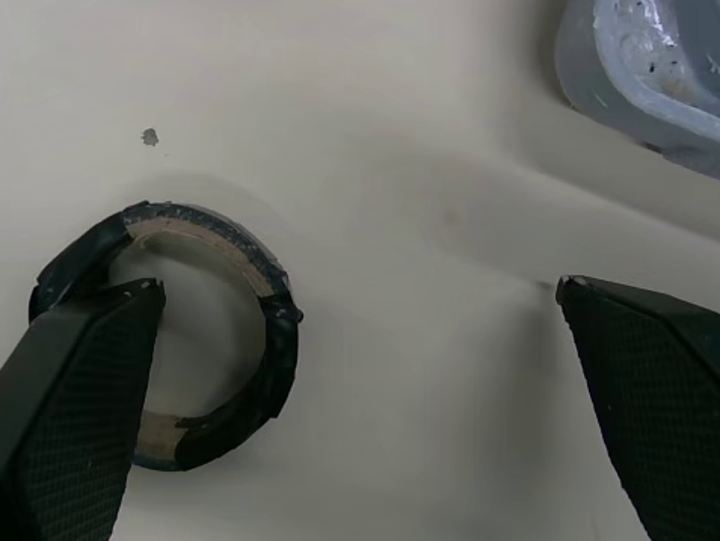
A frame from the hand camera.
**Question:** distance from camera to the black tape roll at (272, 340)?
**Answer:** Around 96 millimeters

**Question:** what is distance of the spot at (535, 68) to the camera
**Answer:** Around 105 millimeters

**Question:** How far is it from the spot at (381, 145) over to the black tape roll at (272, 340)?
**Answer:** Around 39 millimeters

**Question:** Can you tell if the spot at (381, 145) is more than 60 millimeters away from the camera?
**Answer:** Yep

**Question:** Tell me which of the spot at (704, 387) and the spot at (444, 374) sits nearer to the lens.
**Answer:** The spot at (704, 387)

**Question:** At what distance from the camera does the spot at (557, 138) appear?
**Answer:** Around 106 millimeters

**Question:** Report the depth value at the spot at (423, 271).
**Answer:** Around 107 millimeters

